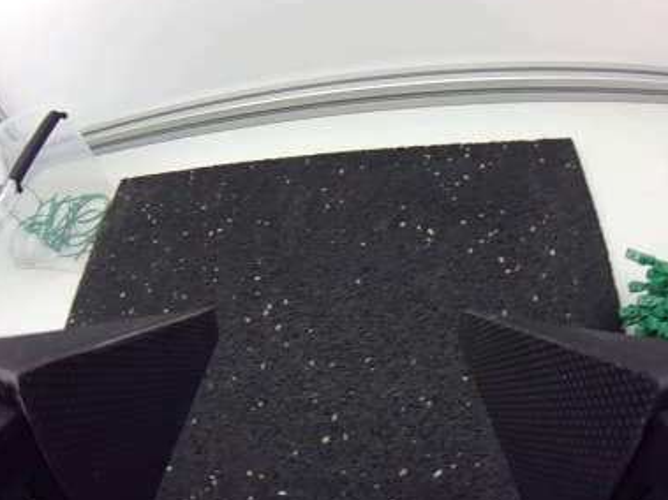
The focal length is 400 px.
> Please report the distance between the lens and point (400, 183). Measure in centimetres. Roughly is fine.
41 centimetres
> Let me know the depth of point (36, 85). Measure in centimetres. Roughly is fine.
53 centimetres
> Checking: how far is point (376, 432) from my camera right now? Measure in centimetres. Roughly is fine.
29 centimetres
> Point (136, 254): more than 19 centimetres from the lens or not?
yes
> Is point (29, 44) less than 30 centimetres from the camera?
no
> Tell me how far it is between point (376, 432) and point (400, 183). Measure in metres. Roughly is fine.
0.24 metres
